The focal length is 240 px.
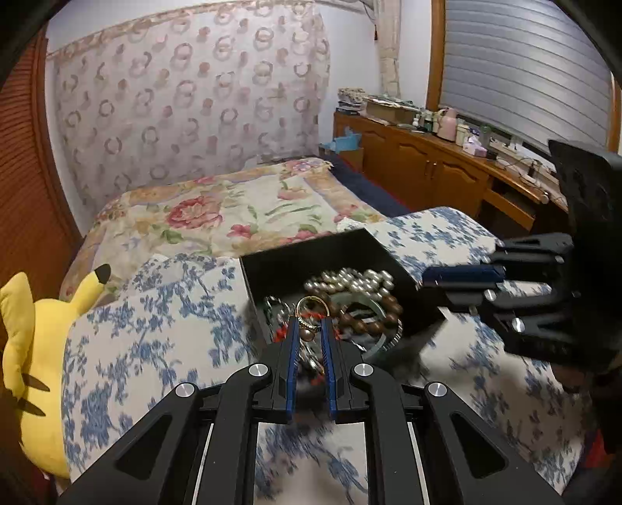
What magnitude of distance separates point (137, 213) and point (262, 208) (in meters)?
0.606

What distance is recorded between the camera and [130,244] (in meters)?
0.714

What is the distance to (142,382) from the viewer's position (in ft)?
0.520

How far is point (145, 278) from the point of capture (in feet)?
1.670

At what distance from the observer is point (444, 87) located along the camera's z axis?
1.276 m

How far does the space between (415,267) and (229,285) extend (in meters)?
0.224

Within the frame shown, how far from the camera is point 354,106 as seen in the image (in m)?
1.717

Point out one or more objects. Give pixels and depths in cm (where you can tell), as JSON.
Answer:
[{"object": "gold ring", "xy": [311, 304]}, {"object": "yellow plush toy", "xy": [26, 349]}, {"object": "black open box", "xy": [311, 249], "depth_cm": 22.5}, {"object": "floral quilt", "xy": [234, 210], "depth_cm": 92.5}, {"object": "wooden sideboard", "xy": [447, 171], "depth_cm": 117.3}]

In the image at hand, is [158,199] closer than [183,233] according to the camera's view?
No

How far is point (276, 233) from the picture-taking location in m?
0.791

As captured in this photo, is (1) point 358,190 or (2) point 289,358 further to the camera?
(1) point 358,190

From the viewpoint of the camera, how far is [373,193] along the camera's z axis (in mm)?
1055

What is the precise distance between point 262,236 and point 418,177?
45.58 inches

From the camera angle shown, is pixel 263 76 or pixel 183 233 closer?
pixel 183 233

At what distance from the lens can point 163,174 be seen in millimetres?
1550

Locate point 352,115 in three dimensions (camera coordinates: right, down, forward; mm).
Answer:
(356, -1278, 1747)

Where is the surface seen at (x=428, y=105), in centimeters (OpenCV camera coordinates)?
(93.8, -126.8, 142.5)

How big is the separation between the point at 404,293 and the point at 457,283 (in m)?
0.073
